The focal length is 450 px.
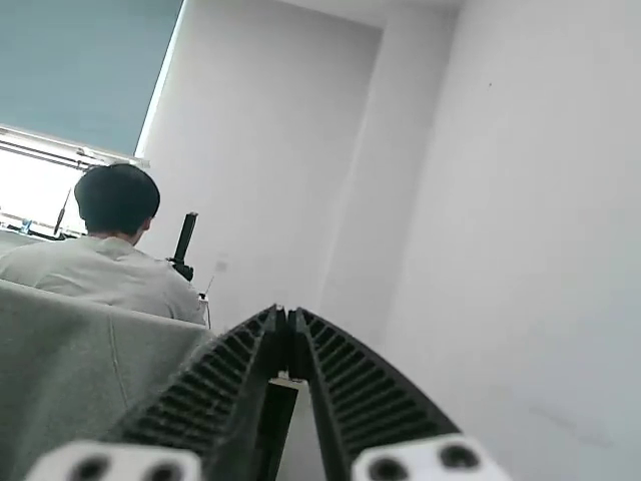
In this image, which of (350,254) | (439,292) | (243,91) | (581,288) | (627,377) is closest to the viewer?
(627,377)

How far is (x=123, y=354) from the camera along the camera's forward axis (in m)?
0.767

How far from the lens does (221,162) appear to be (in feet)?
6.995

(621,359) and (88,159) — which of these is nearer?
(621,359)

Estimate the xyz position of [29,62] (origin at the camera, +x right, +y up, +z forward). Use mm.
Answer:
(-1380, 825, 2204)

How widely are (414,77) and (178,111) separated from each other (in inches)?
43.40

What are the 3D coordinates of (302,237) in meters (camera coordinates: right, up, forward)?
(-0.053, -0.022, 2.066)

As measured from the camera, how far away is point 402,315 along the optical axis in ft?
5.436

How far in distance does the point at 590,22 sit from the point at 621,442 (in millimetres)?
888

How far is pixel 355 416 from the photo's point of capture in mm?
85

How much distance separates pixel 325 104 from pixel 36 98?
4.523 feet

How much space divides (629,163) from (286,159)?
150.7cm

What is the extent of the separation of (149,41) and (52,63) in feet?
1.573

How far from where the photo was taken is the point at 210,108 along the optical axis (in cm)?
217.0

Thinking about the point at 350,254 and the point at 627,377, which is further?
the point at 350,254

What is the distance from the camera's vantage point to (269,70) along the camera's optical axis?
2.187m

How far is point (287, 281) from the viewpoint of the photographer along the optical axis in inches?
80.40

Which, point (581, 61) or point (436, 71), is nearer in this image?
point (581, 61)

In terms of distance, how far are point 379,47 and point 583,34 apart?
124.6cm

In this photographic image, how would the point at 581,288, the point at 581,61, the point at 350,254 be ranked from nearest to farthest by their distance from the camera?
1. the point at 581,288
2. the point at 581,61
3. the point at 350,254

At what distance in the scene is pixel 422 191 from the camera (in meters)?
1.831

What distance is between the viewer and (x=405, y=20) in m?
2.077

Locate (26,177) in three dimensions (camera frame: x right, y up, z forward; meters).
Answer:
(-1.313, 0.252, 2.082)
